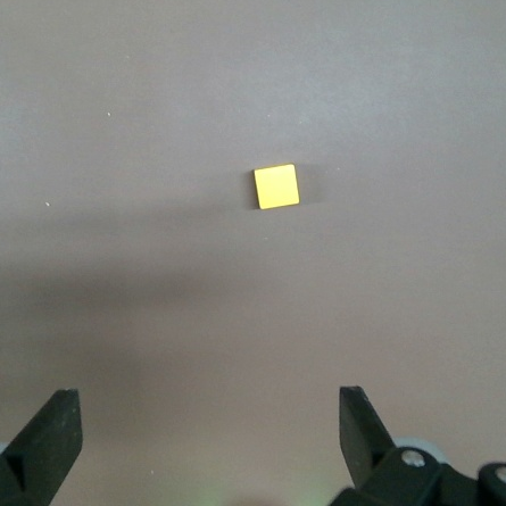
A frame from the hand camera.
finger alignment to the block at column 275, row 181 (m; count left and up as positive) = [-0.061, 0.081]
remaining stroke from the gripper tips to the block at column 275, row 181 (m) = 0.412
